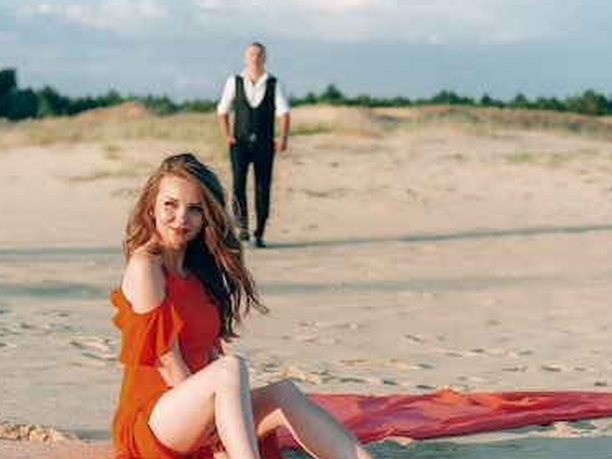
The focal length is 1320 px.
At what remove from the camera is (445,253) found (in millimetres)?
13430

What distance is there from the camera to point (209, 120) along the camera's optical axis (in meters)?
27.7

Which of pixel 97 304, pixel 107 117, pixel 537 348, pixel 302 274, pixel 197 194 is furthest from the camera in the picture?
pixel 107 117

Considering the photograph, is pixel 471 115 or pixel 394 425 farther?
pixel 471 115

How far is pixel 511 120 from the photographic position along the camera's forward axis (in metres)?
28.8

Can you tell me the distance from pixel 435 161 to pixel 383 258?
779 centimetres

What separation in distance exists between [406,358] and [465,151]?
48.1ft

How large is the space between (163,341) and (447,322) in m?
4.90

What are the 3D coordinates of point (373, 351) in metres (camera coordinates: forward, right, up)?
(7.90, 0.40, -0.73)

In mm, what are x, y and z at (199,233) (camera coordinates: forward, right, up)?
(4826, -387, -15)

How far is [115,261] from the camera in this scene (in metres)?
12.8

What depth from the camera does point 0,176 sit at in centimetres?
2122

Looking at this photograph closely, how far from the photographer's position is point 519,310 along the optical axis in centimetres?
975

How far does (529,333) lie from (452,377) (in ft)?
5.77

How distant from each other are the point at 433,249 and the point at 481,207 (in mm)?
3674

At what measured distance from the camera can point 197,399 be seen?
436 centimetres

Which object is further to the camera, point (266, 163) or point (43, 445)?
point (266, 163)

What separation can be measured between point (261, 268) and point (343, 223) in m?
3.75

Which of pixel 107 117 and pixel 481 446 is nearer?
pixel 481 446

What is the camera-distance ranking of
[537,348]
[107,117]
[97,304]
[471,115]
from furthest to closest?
[107,117], [471,115], [97,304], [537,348]

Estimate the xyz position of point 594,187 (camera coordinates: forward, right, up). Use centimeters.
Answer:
(1854, 409, 59)

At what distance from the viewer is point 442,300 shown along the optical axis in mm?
10339

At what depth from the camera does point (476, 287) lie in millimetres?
11104
